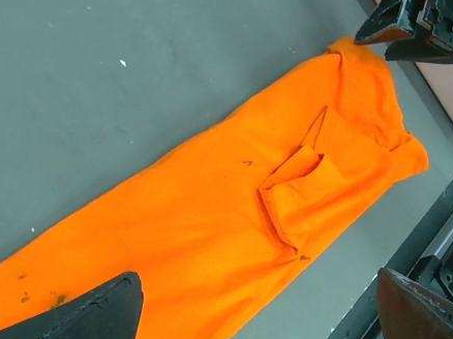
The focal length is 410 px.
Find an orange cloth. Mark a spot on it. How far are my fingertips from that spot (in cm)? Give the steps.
Where the fingertips would meet: pixel (257, 280), depth ≈ 14.9 cm
Orange cloth: pixel (220, 222), depth ≈ 33.0 cm
Ahead = object depth - fingertip depth = 33.0 - 14.9 = 18.1 cm
Right of the fingertips ≈ -2.8 cm
Down from the fingertips ≈ -2.3 cm
Distance = √(ahead² + right² + down²) = √(18.1² + (-2.8)² + (-2.3)²) = 18.5 cm
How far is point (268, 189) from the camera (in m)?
0.351
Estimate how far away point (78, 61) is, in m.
0.317
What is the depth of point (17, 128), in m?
0.286
